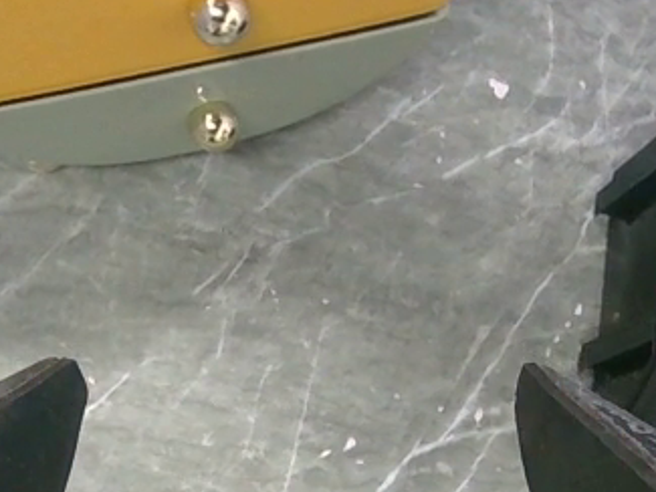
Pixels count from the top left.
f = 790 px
Input: When you look at this picture and think about how far things are from the camera, which would you say is nearer, the surface at (33, 285) or the surface at (65, 418)?
Output: the surface at (65, 418)
Input: Which is nearer in depth, the surface at (366, 480) or the surface at (45, 101)?
Output: the surface at (45, 101)
Input: Between the surface at (408, 17) and the surface at (366, 480), how far is it?
Output: 214 millimetres
Input: Distance of the surface at (382, 273) relative to the surface at (110, 261)?
Output: 137 millimetres
Input: What is the depth value of the surface at (382, 273)?
Output: 411 millimetres
Input: What depth would a depth sensor at the camera report for the surface at (408, 17)?
Output: 350 millimetres
Input: How far apart are the surface at (45, 101) and the surface at (65, 418) in real space, point to point?
Output: 198 millimetres
